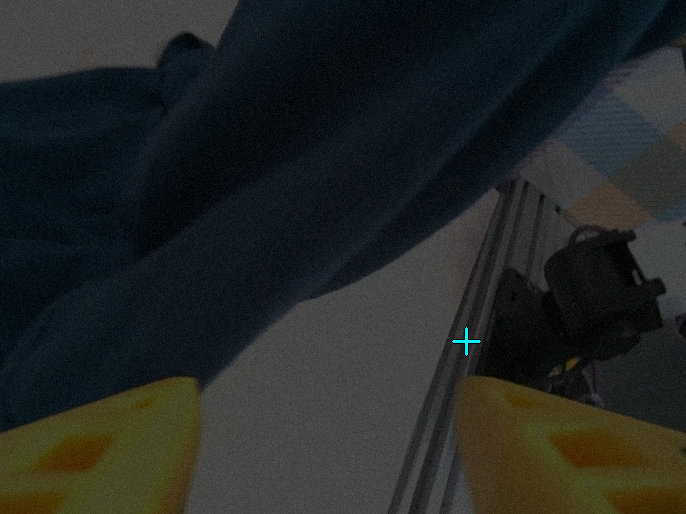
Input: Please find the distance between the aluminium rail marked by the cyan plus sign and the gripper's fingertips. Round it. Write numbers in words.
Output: Thirty-nine centimetres
